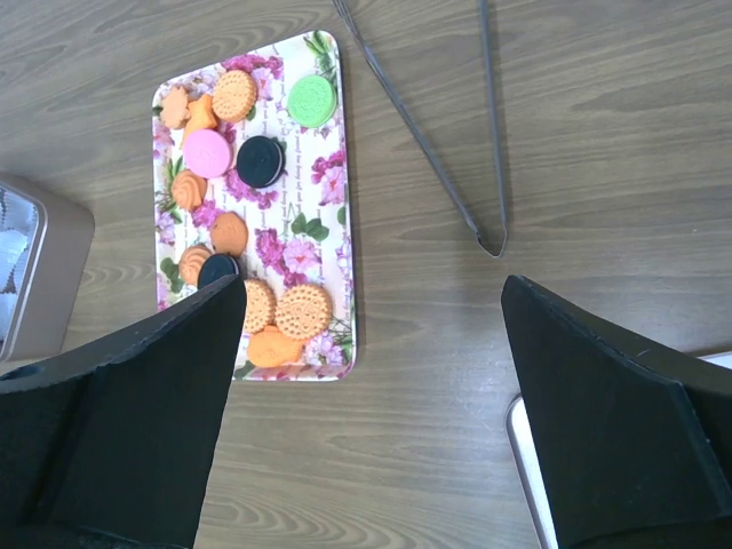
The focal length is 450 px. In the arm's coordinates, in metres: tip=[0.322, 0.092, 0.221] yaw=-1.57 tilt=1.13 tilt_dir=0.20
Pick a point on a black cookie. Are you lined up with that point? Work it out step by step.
Black cookie: at (260, 159)
Going straight down, the gripper lands at: (476, 349)
Error right in the picture ≈ -0.173 m
Error up in the picture ≈ 0.167 m
Picture right, in the arm's axes = (cos(yaw), sin(yaw)) = (cos(-1.57), sin(-1.57)) = (0.001, -1.000)
Picture up, in the arm's axes = (-sin(yaw), cos(yaw)) = (1.000, 0.001)
Move = error right × picture right + error up × picture up = -0.173 × (0.001, -1.000) + 0.167 × (1.000, 0.001) = (0.167, 0.173) m
Goal = tip + move = (0.322, 0.092) + (0.167, 0.173) = (0.489, 0.265) m
Distance to move = √(0.167² + 0.173²) = 0.240 m
Lined up (within 0.02 m)? 0.240 ≥ 0.02, so no
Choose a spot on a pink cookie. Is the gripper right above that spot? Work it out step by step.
Pink cookie: at (207, 151)
Going straight down, the gripper lands at: (476, 349)
Error right in the picture ≈ -0.227 m
Error up in the picture ≈ 0.183 m
Picture right, in the arm's axes = (cos(yaw), sin(yaw)) = (cos(-1.57), sin(-1.57)) = (0.001, -1.000)
Picture up, in the arm's axes = (-sin(yaw), cos(yaw)) = (1.000, 0.001)
Move = error right × picture right + error up × picture up = -0.227 × (0.001, -1.000) + 0.183 × (1.000, 0.001) = (0.183, 0.227) m
Goal = tip + move = (0.322, 0.092) + (0.183, 0.227) = (0.505, 0.319) m
Distance to move = √(0.183² + 0.227²) = 0.292 m
Lined up (within 0.02 m)? 0.292 ≥ 0.02, so no
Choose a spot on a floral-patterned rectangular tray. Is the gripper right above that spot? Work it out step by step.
Floral-patterned rectangular tray: at (299, 217)
Going straight down, the gripper lands at: (476, 349)
Error right in the picture ≈ -0.143 m
Error up in the picture ≈ 0.115 m
Picture right, in the arm's axes = (cos(yaw), sin(yaw)) = (cos(-1.57), sin(-1.57)) = (0.001, -1.000)
Picture up, in the arm's axes = (-sin(yaw), cos(yaw)) = (1.000, 0.001)
Move = error right × picture right + error up × picture up = -0.143 × (0.001, -1.000) + 0.115 × (1.000, 0.001) = (0.115, 0.143) m
Goal = tip + move = (0.322, 0.092) + (0.115, 0.143) = (0.437, 0.235) m
Distance to move = √(0.115² + 0.143²) = 0.184 m
Lined up (within 0.02 m)? 0.184 ≥ 0.02, so no
